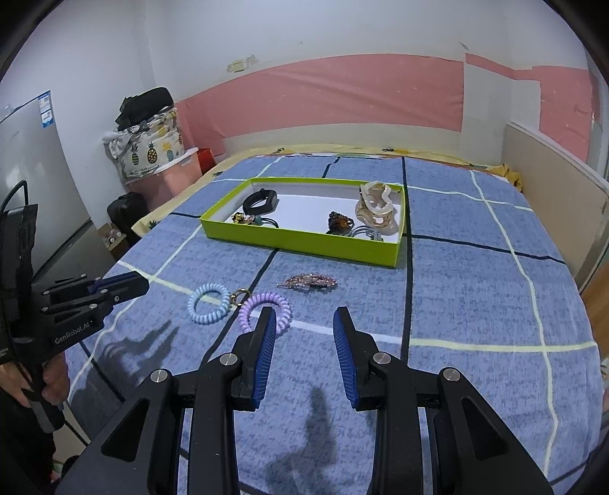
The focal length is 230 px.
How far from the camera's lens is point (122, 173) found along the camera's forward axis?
120.0 centimetres

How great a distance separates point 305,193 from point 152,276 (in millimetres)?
283

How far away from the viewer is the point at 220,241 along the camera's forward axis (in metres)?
0.327

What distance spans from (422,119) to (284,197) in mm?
1219

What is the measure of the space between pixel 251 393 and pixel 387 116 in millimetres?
1495

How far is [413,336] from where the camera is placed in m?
0.180

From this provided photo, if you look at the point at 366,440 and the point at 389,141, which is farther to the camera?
the point at 389,141

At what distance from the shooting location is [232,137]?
63.86 inches

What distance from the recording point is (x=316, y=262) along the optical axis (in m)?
0.267

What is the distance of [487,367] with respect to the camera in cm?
13.7

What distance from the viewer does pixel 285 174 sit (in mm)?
473

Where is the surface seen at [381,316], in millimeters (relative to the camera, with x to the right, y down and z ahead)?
(72, 55, 202)

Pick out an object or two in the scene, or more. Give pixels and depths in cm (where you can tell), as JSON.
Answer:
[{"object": "cream clip", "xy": [377, 208], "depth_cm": 29.0}, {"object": "green tray", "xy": [305, 244], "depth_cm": 27.1}, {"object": "bed cover", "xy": [457, 305], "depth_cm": 19.4}, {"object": "pink sparkly clip", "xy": [310, 283], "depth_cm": 24.0}, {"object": "grey fridge", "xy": [34, 171]}, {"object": "pineapple bag", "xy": [152, 160], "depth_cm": 113.8}]

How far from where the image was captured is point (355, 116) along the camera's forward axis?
1.233 meters

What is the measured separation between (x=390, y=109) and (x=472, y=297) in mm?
1340

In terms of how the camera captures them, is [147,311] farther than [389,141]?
No

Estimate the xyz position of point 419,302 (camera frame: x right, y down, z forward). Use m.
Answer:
(0.113, 0.045, 0.205)

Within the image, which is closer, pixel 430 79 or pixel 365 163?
pixel 365 163
